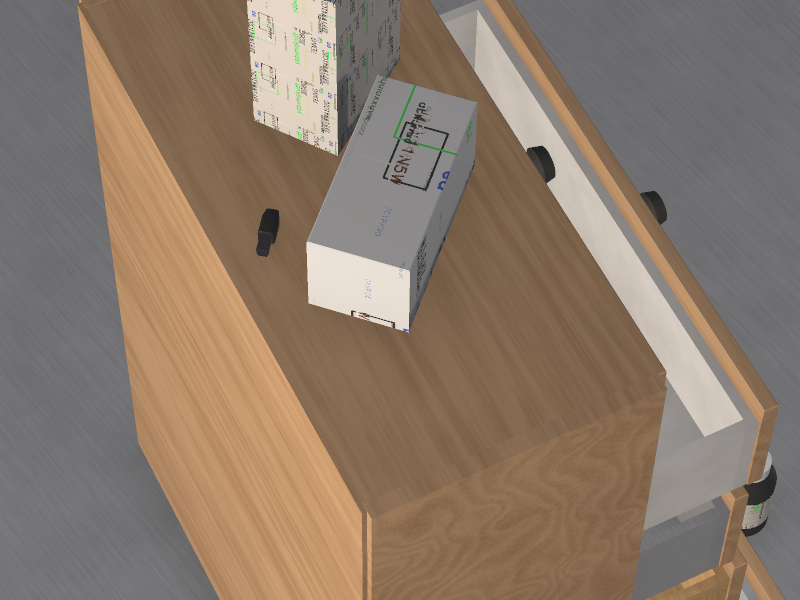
depth check: the plug @ x=267, y=231 vs the surface at x=192, y=487, which is farther
surface at x=192, y=487
What's the spatial distance between the surface at x=230, y=560 and the box @ x=391, y=203 in m? Round it. Number only.
0.6
So how far is the surface at x=523, y=133 from the plug @ x=267, y=231 in m? Round it. Number only.
0.4
Looking at this photo, what's the depth of the surface at x=523, y=133 in m? Round it. Number only.
2.2
Straight-line distance, the surface at x=148, y=321 to the surface at x=741, y=539 in m? Round it. Number only.
0.5
